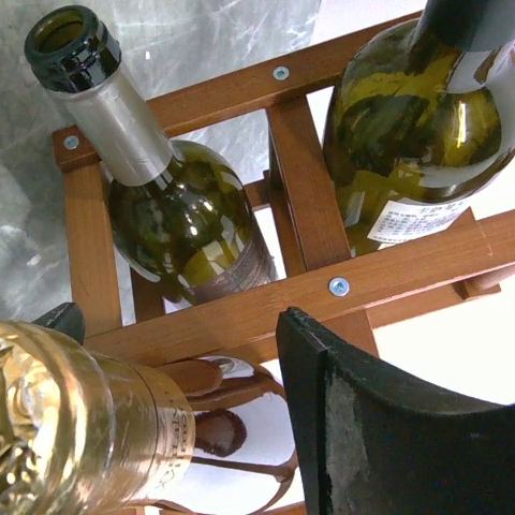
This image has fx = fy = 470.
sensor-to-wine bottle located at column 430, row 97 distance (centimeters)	15.5
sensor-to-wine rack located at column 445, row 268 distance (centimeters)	17.7
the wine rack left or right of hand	right
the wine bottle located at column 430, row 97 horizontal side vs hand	right
